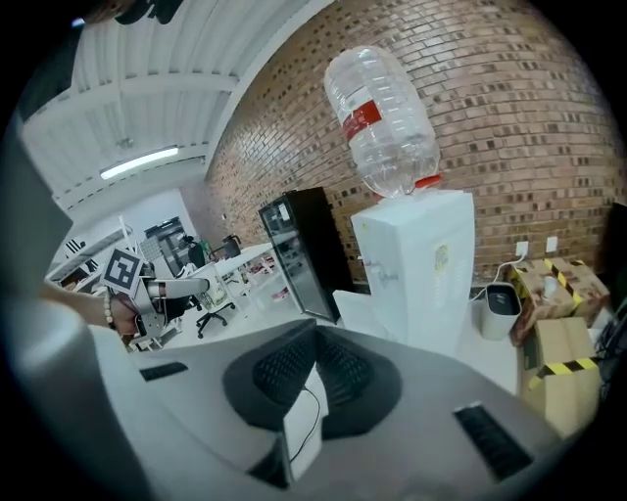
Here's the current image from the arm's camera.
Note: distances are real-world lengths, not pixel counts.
What distance separates pixel (253,226) from pixel (212,188)? Round it.
Approximately 5 ft
What distance separates pixel (215,190) from pixel (367,312)? Round it.
Approximately 11 ft
How much farther from the camera is pixel (212,188) than pixel (335,304)? Round it.
Approximately 5 ft
camera to pixel (253,226) distance pls
Round it.
Approximately 7 ft
Estimate the distance between the camera and pixel (215,190). Round it.
Approximately 8 ft
